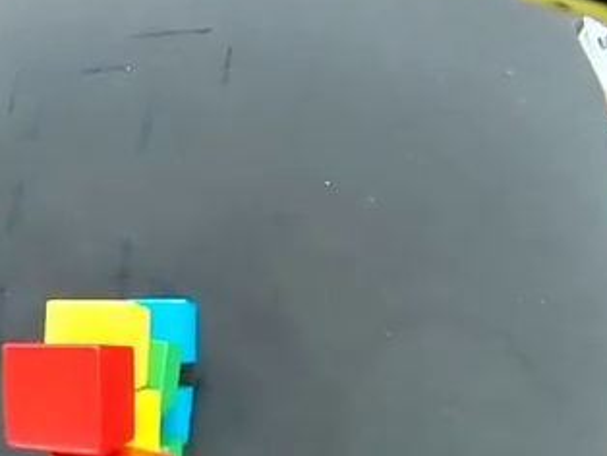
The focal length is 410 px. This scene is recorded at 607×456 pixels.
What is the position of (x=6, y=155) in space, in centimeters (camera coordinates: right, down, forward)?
(-19.9, -6.4, 22.8)

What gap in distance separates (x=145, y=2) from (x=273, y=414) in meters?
0.317

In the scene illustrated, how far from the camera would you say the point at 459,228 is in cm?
24.0

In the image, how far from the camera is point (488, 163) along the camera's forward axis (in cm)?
25.8

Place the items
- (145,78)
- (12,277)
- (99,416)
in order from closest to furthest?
1. (99,416)
2. (12,277)
3. (145,78)

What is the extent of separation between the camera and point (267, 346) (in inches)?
8.10

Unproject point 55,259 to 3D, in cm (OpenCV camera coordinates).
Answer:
(-14.5, 1.3, 20.8)

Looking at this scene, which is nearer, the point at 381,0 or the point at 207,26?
the point at 207,26

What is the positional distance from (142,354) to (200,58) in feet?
0.698

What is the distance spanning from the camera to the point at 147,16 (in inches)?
10.82

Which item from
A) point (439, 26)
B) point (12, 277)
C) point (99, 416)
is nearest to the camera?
point (99, 416)

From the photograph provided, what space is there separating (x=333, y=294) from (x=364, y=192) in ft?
0.211

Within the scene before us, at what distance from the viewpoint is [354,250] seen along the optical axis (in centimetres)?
22.8

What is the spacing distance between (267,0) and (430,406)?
0.303m

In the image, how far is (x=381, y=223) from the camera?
0.235 meters

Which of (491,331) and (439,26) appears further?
(439,26)

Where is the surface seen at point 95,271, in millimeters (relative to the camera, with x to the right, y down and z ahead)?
(-117, 21, 209)

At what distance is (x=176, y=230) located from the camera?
221mm

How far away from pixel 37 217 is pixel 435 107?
27.1cm

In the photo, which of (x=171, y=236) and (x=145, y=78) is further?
(x=145, y=78)

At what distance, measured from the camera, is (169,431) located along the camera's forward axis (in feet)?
0.512

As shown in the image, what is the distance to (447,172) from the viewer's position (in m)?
0.251

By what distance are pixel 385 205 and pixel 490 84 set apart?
0.497 ft
